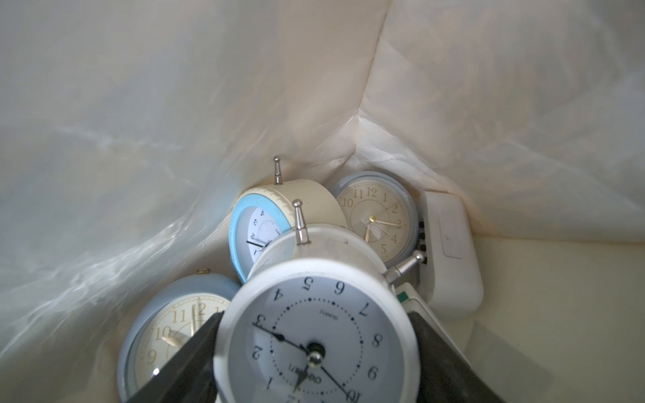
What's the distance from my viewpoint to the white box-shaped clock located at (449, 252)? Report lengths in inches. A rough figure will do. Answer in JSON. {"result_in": 7}
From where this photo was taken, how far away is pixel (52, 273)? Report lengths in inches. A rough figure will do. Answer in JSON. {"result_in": 3}
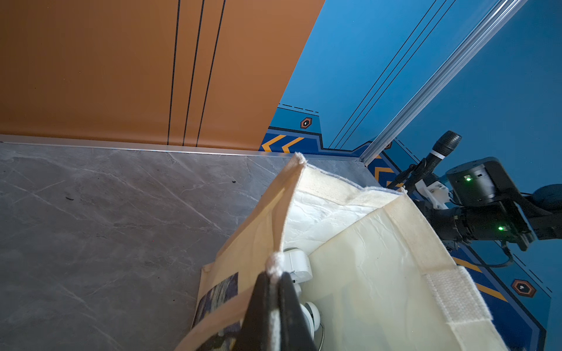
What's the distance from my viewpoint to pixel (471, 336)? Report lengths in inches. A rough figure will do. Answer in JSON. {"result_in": 7}
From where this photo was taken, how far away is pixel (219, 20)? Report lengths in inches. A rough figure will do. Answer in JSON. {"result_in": 15}
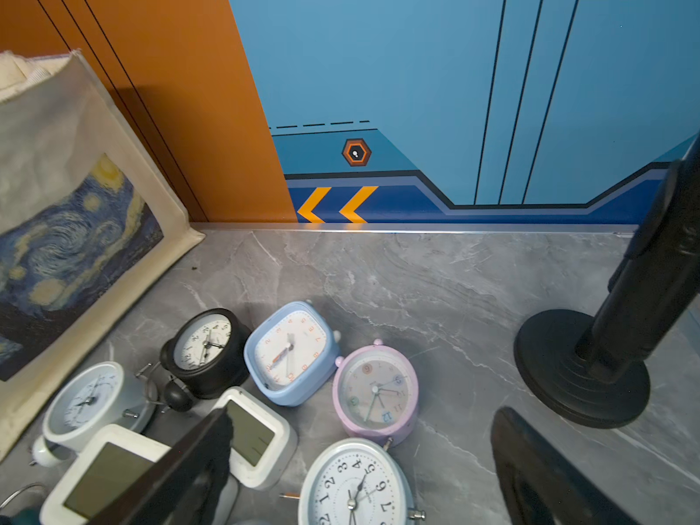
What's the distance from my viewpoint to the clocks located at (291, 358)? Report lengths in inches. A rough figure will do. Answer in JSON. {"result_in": 13}
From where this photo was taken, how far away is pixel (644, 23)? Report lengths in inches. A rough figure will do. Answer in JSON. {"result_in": 12}
